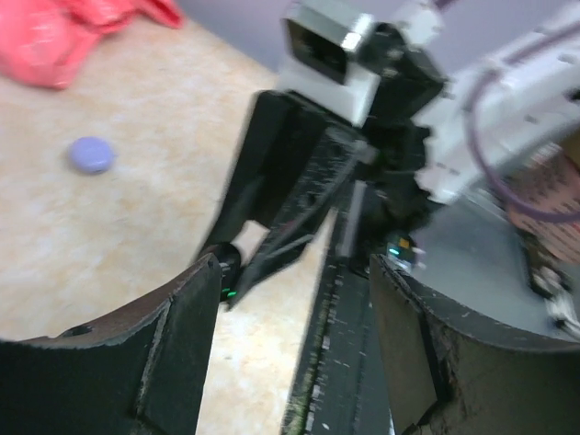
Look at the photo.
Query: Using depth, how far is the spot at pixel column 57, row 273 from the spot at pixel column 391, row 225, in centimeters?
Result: about 44.8 cm
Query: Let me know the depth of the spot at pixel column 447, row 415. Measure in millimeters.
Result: about 73 mm
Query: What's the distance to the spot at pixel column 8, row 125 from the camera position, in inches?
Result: about 16.7 in
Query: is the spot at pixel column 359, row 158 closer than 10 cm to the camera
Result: no
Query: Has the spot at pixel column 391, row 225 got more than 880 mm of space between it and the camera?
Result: no
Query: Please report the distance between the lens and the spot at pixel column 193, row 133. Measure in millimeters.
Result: about 551 mm
